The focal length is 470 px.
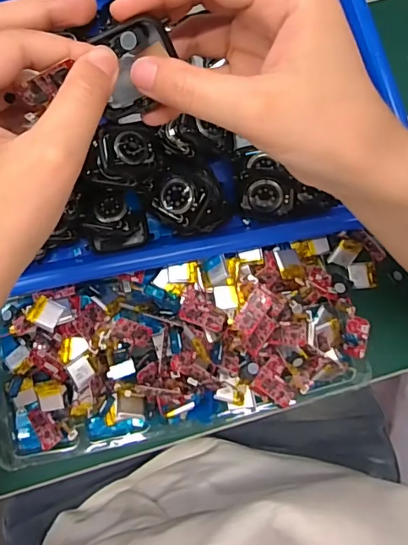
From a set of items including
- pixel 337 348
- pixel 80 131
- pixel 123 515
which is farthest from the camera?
pixel 123 515

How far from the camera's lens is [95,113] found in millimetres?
165

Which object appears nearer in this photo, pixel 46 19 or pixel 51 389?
pixel 46 19

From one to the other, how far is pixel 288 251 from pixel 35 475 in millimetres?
228

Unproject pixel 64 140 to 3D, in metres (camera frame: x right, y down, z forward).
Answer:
(-0.048, -0.045, 0.155)

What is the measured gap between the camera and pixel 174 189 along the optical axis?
323 millimetres

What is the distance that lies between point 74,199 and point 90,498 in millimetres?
331

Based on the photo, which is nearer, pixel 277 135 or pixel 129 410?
pixel 277 135

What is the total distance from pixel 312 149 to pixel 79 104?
0.299ft

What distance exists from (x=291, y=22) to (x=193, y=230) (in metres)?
0.172

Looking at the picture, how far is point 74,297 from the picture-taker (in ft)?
1.081

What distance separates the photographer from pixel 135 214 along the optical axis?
1.055 ft

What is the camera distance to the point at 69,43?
168 millimetres

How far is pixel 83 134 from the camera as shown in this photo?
16.1cm

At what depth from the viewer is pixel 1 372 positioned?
327mm

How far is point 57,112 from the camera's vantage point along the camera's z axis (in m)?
0.157

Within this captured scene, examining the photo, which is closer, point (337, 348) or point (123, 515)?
point (337, 348)

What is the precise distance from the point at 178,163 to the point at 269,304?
0.385 feet

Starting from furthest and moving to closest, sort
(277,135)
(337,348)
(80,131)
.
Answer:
(337,348)
(277,135)
(80,131)

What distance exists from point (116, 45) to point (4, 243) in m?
0.091

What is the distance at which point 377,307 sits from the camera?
14.75 inches

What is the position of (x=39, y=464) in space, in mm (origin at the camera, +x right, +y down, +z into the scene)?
(-112, 126, 330)

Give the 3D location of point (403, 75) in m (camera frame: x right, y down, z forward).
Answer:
(0.177, -0.177, 0.427)
